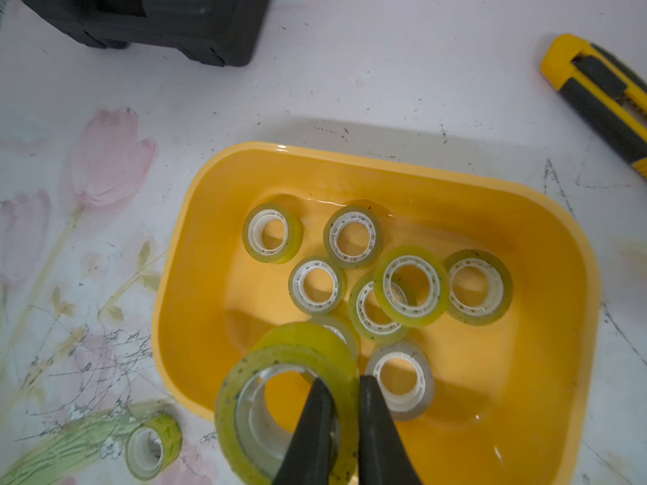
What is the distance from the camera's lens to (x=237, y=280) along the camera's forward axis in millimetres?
246

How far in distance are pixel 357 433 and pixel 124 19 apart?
1.213 feet

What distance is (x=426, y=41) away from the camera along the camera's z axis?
0.747 feet

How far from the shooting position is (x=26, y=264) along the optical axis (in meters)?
0.325

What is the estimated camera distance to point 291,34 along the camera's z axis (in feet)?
0.874

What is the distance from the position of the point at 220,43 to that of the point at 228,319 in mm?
225

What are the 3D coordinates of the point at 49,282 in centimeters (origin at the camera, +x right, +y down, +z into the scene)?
(-29.3, 4.0, 31.2)

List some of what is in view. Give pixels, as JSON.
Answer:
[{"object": "storage box", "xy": [419, 165]}]

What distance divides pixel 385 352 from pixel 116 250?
282 millimetres

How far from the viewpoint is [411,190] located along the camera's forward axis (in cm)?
17.3

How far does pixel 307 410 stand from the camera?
79 millimetres

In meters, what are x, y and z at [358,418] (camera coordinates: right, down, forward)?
(0.010, 0.047, 0.079)

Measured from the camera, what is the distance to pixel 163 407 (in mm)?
257

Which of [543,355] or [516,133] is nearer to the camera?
[543,355]

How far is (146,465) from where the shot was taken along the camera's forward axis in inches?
9.45

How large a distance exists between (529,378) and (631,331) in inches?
3.14

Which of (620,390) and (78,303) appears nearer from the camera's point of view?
(620,390)

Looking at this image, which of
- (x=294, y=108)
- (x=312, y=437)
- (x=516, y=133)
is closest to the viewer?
(x=312, y=437)
